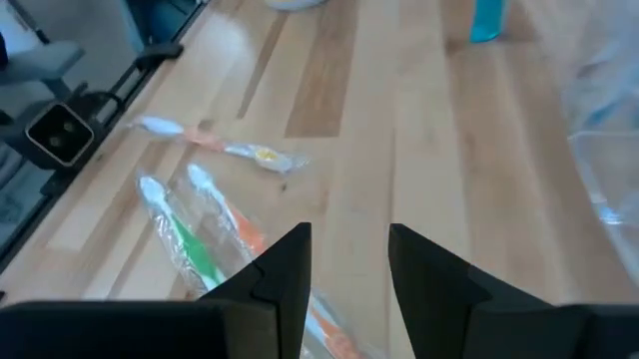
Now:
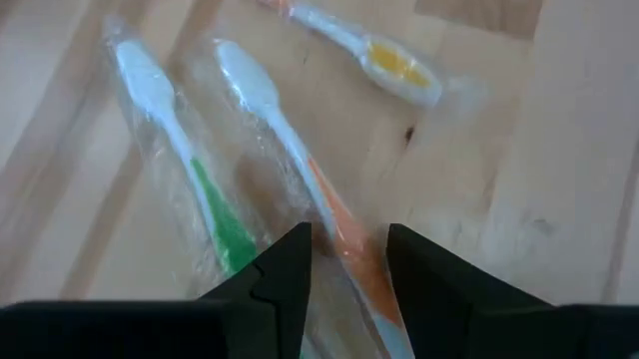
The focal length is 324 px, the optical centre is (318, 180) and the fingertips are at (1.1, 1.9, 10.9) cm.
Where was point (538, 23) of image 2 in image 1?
[341, 128]
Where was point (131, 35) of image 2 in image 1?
[149, 174]
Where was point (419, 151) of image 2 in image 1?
[289, 192]
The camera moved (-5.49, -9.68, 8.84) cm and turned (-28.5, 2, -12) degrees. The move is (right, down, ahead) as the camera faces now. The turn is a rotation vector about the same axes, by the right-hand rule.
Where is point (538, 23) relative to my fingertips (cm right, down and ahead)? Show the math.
Match in image 1: (341, 128)
Lens distortion: small
Corrected for the turn = (341, 128) rotated by (28.5, -2, 12) degrees = (366, -61)
Parallax in x = 366 − 538 = -172 px
Pixels from centre = 366 − 318 = 48 px
Depth = (focal length × move right − pixels from centre × move ahead) / parallax = (324 × (-5.49) − 48 × 8.84) / (-172) = (-1778.76 − 424.32) / (-172) = -2203.08 / (-172) = 12.8 cm
Right of the camera = (x − centre x) × depth / focal length = (538 − 318) × 12.8 / 324 = 8.7 cm
Down from the camera = (y − centre y) × depth / focal length = (23 − 180) × 12.8 / 324 = -6.2 cm
From the fingertips = (right, down, depth) − fingertips = (8.7, -6.2, 12.8) − (1.1, 1.9, 10.9) = (7.6, -8.1, 1.9) cm
If I closed now, would that point be between the fingertips? no
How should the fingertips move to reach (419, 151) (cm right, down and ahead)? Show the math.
Match in image 1: (289, 192)
Lens distortion: small
Corrected for the turn = (289, 192) rotated by (28.5, -2, 12) degrees = (290, 11)
Parallax in y = 11 − 151 = -140 px
Pixels from centre = 11 − 180 = -169 px
Depth = (focal length × move down − pixels from centre × move ahead) / parallax = (324 × (-9.68) − (-169) × 8.84) / (-140) = (-3136.32 − (-1493.96)) / (-140) = -1642.36 / (-140) = 11.7 cm
Right of the camera = (x − centre x) × depth / focal length = (419 − 318) × 11.7 / 324 = 3.6 cm
Down from the camera = (y − centre y) × depth / focal length = (151 − 180) × 11.7 / 324 = -1.0 cm
From the fingertips = (right, down, depth) − fingertips = (3.6, -1.0, 11.7) − (1.1, 1.9, 10.9) = (2.5, -2.9, 0.8) cm
If I closed now, would that point be between the fingertips? no
